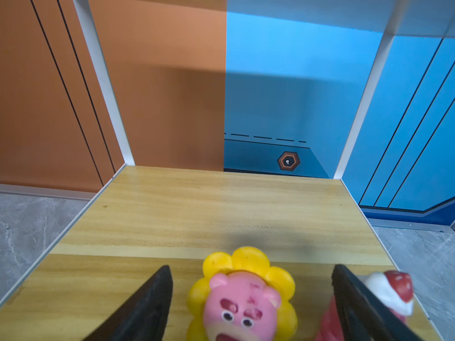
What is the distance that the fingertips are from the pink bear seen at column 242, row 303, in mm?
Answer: 12 mm
